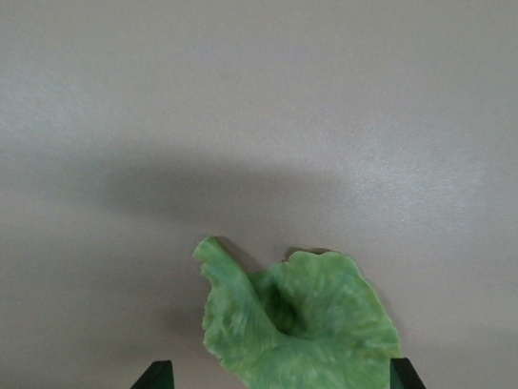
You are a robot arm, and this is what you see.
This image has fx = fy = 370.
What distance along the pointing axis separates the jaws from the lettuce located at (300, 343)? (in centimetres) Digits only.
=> 6.0
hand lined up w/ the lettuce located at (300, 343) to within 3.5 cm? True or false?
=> True.
